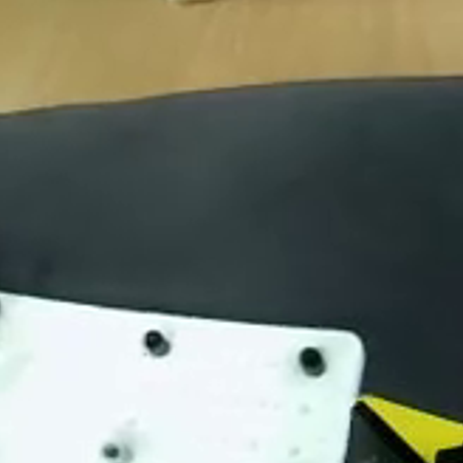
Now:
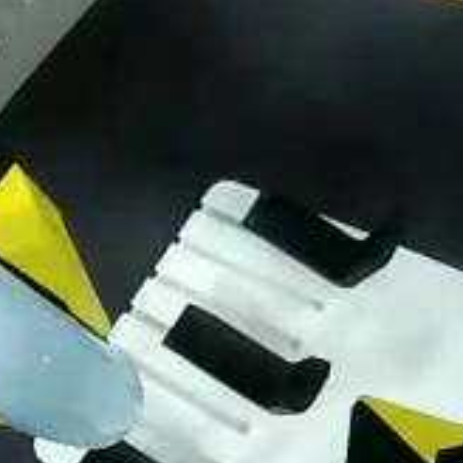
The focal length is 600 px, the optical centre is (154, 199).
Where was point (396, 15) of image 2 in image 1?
[51, 132]
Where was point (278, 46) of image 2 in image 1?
out of view
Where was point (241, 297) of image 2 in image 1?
out of view
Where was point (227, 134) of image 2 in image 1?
out of view
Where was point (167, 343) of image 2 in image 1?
out of view
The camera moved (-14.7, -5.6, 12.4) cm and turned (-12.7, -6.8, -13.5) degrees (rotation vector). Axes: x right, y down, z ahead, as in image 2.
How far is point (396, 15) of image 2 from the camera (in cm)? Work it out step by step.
Same point in image 1: (51, 132)
Lens distortion: too large to triangulate
Depth by eye ≈ 32.8 cm
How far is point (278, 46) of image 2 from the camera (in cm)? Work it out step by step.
Same point in image 1: out of view, so can't triangulate
Depth by eye ≈ 34.4 cm
